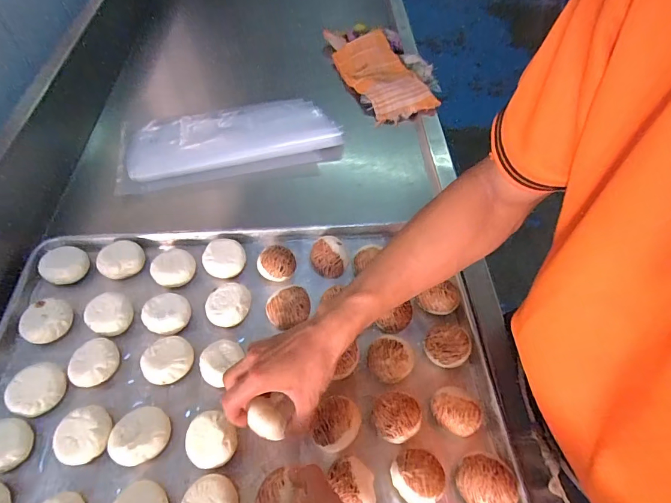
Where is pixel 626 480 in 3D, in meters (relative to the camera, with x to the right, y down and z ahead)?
(0.210, 0.165, 0.275)

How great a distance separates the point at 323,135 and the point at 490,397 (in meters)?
0.519

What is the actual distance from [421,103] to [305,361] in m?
0.633

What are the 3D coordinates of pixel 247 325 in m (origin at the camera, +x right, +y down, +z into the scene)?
(-0.121, 0.101, 0.525)

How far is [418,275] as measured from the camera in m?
0.387

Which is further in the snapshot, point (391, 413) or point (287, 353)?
point (391, 413)

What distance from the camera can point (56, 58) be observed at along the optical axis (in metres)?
0.835

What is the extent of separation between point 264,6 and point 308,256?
1055mm

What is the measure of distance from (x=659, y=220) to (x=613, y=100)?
0.253 feet

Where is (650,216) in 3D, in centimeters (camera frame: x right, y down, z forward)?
(18.7, -2.1, 22.6)

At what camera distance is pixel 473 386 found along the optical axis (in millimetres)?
475

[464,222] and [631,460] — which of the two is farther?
[464,222]

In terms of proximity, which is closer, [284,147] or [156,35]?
[284,147]

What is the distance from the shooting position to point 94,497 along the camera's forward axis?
398mm

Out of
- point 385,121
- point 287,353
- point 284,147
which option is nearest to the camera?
point 287,353

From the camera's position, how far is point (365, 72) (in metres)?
0.865

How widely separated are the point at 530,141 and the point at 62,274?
1.898 ft

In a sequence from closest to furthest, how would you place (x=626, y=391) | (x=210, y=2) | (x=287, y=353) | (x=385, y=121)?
(x=626, y=391) → (x=287, y=353) → (x=385, y=121) → (x=210, y=2)

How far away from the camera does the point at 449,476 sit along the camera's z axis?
42.7 centimetres

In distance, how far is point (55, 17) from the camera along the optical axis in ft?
2.811

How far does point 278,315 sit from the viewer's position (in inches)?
19.48

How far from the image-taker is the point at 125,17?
2.881 feet

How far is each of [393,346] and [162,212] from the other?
1.479 feet
